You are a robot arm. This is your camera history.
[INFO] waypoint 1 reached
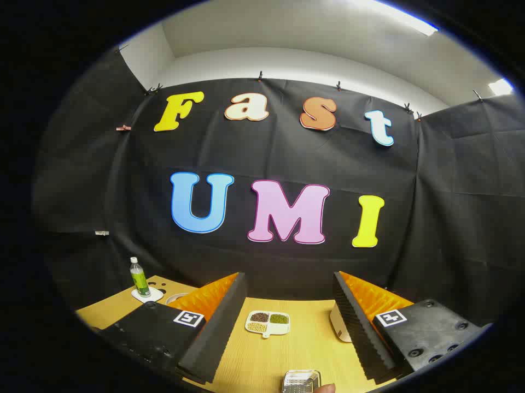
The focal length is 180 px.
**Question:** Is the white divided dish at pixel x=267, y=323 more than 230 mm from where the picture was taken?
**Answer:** yes

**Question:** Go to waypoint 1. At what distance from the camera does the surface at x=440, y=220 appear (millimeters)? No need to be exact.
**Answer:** It's roughly 632 mm from the lens.

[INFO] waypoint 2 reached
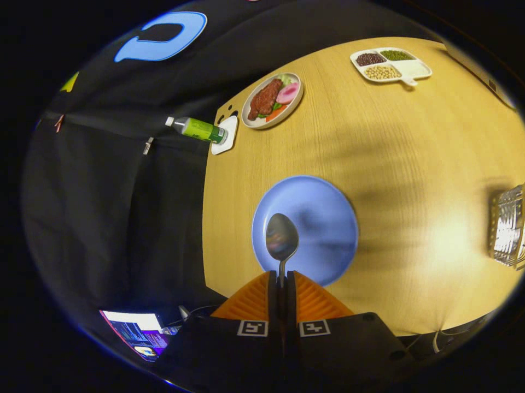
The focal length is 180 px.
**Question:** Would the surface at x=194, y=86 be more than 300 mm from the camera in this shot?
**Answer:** yes

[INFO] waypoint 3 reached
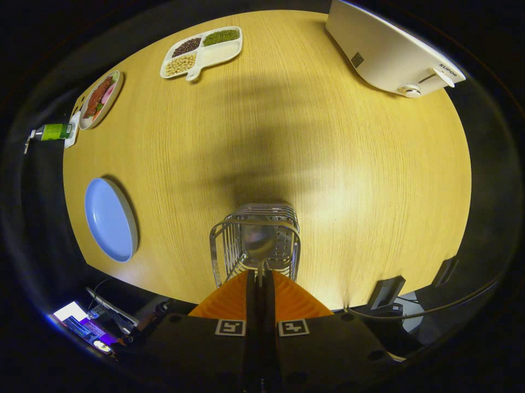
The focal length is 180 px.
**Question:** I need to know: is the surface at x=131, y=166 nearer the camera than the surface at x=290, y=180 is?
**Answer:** no

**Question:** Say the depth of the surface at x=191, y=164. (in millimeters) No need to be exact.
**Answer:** Roughly 241 mm.

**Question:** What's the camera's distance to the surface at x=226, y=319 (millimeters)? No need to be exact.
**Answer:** Estimated at 69 mm.

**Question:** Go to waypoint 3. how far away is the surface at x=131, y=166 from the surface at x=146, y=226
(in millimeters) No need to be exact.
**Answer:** Around 133 mm, point to point.

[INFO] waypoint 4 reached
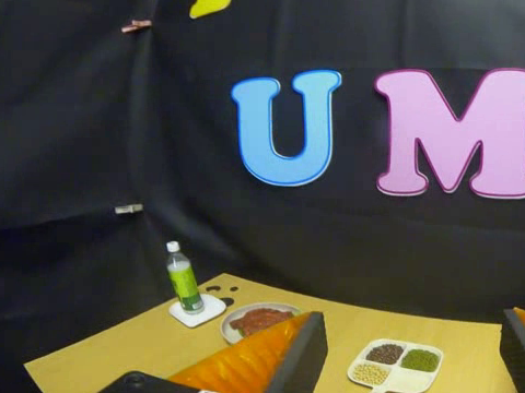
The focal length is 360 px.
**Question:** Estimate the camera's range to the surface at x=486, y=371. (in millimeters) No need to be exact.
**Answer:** 457 mm.

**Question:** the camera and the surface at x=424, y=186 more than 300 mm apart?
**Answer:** yes

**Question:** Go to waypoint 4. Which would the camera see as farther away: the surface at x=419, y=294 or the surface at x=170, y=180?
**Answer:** The surface at x=170, y=180, by depth.

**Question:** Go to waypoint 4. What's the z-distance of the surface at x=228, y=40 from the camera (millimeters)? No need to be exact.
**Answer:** Maybe 984 mm.

